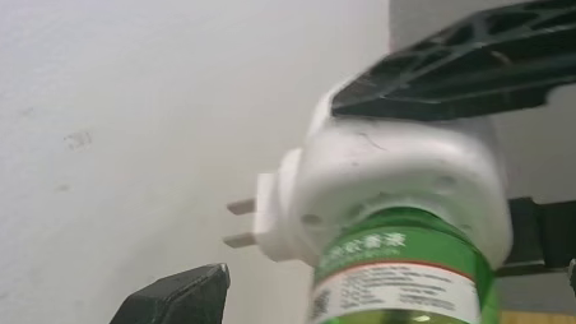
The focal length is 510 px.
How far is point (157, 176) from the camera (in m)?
0.202
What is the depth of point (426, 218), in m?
0.112
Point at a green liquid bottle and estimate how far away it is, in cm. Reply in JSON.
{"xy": [394, 311], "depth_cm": 9.6}
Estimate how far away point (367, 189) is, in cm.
11.4
